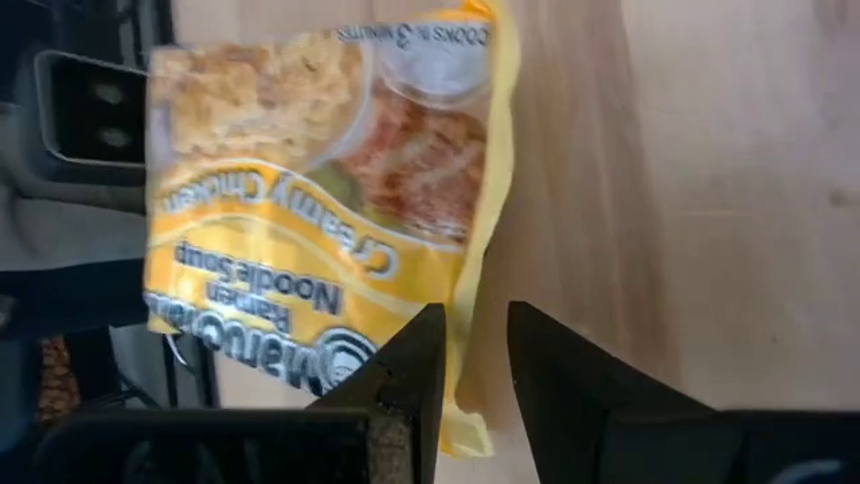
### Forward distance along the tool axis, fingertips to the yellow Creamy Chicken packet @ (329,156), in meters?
0.022 m

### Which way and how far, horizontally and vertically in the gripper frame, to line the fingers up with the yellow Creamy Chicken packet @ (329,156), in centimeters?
left by 3.8 cm; up by 3.7 cm

